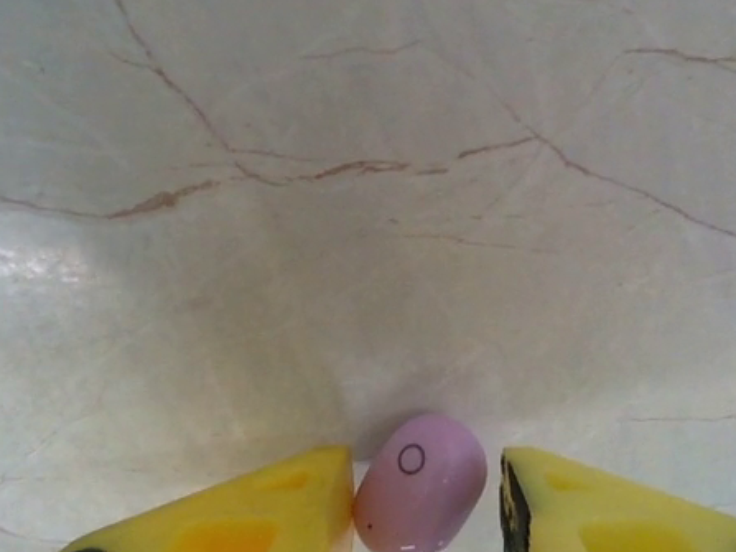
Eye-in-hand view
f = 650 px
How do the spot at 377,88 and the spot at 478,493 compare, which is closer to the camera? The spot at 377,88.
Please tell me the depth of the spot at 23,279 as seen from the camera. 79 millimetres.
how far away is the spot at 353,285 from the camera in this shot 86 millimetres.
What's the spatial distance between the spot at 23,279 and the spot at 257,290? 27 millimetres.
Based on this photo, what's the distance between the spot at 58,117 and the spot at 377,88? 34 millimetres.
